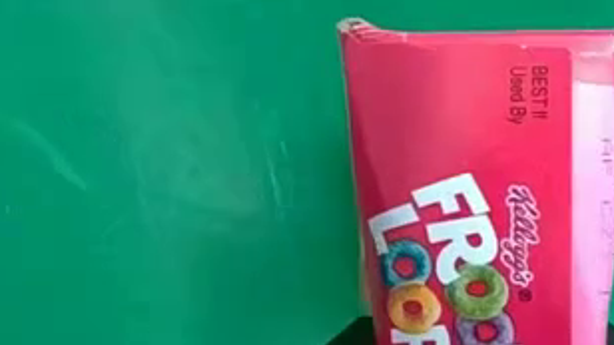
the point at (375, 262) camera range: 8.7cm
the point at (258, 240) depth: 21.3cm
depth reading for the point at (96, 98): 21.9cm
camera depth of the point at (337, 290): 21.1cm
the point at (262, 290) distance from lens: 21.3cm
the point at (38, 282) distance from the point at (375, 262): 16.1cm
